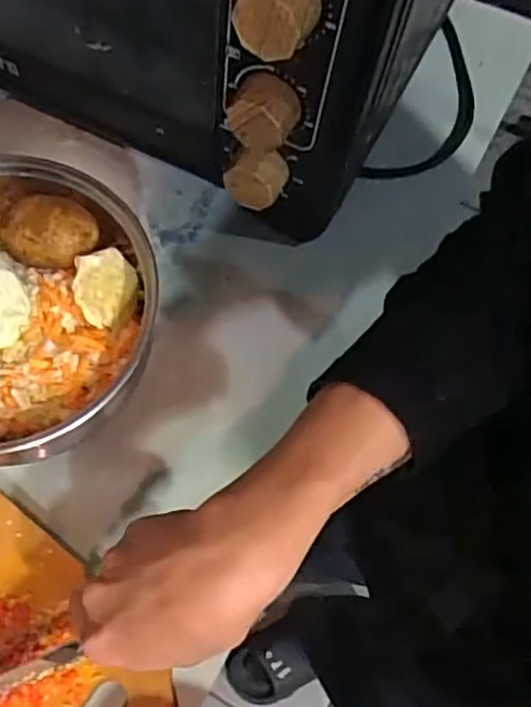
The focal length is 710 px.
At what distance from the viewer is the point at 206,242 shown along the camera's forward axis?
554 mm

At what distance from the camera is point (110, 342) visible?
460mm

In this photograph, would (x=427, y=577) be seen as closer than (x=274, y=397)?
Yes

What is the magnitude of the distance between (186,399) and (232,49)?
0.23 m

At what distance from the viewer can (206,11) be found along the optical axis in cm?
56.6

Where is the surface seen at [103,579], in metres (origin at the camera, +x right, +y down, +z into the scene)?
(-0.082, 0.114, 0.341)

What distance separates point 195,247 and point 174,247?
0.02 meters

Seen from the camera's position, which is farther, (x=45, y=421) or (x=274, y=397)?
(x=274, y=397)

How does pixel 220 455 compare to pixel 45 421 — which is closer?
pixel 45 421

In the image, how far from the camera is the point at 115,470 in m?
0.48

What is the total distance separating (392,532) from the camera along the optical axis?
0.46 meters

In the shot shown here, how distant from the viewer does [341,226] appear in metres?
0.56

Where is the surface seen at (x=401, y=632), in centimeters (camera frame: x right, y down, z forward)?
(9.2, 19.2, 48.2)

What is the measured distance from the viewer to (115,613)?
32.9cm

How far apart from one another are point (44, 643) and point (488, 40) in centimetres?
61.1

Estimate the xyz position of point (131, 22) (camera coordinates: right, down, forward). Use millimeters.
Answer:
(-107, -257, 564)

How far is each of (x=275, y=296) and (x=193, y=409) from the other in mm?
110

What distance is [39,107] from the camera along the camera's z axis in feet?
1.92

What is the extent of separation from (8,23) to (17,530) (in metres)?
0.39

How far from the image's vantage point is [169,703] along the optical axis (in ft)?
1.35

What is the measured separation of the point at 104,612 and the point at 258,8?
31.2 centimetres
